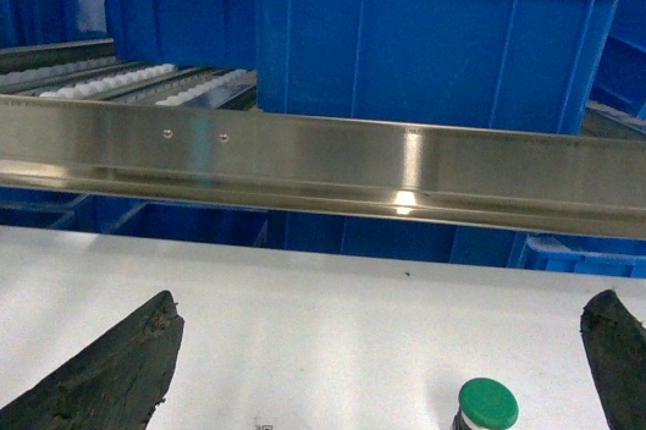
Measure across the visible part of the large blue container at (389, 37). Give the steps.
True span: about 32.0 cm
Opposite edges: (257, 26), (599, 55)
Span in the image = sqrt((599 - 257)^2 + (55 - 26)^2) = 343 px
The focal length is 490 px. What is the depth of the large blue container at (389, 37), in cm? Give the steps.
Distance = focal length * true span / span in the image = 490 * 32.0 / 343 = 45.7 cm
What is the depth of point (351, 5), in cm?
44.0
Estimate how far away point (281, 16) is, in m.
0.450
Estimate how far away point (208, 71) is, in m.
0.948
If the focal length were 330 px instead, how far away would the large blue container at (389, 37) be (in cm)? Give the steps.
Distance = focal length * true span / span in the image = 330 * 32.0 / 343 = 30.8 cm
